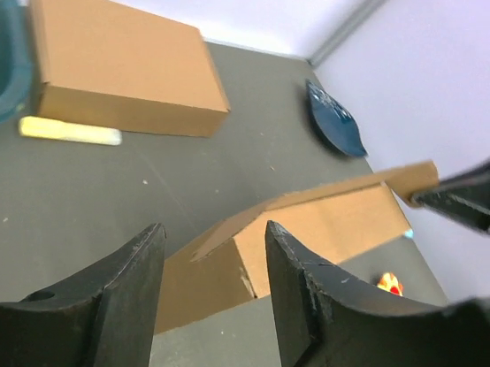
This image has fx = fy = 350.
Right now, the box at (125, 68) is 36 centimeters from the gripper tips.
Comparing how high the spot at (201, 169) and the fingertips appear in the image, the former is higher.
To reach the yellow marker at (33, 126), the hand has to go left.
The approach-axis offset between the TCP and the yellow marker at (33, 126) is 22 centimeters.
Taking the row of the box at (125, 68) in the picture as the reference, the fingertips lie below it.
